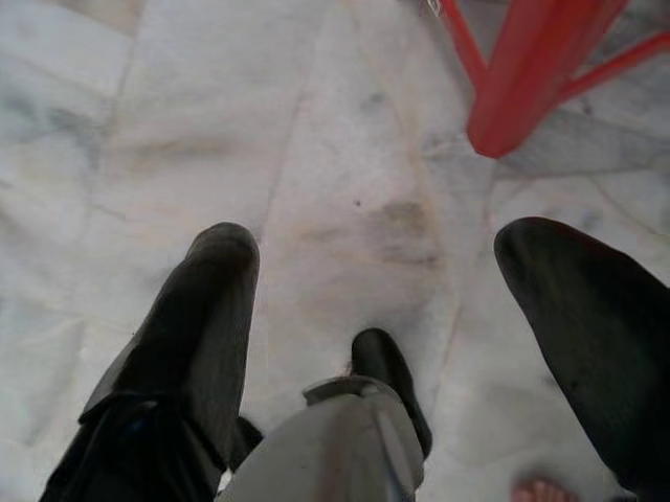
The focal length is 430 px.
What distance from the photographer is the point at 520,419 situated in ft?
1.943

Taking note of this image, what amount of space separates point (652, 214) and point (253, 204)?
562mm

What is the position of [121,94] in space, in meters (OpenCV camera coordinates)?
(-0.371, -0.255, 0.728)

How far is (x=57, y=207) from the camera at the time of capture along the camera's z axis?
0.741m

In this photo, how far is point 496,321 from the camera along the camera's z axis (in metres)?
0.600

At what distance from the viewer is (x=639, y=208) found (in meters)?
0.578

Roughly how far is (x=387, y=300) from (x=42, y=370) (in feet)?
1.990

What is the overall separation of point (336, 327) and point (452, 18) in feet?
1.424

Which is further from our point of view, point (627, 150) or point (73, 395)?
point (73, 395)

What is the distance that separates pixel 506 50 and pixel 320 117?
0.997 feet

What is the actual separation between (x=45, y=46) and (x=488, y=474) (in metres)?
1.023

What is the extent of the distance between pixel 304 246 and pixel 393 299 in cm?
15.5

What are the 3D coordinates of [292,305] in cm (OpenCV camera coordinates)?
(-6.9, 9.5, 64.8)

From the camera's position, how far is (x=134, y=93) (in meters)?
0.723

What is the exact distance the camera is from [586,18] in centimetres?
32.9

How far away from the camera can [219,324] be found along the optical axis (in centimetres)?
6.8

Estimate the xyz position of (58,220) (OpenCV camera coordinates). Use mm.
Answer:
(-489, -41, 739)

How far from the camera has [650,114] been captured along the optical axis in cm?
57.8

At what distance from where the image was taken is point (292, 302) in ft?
2.126
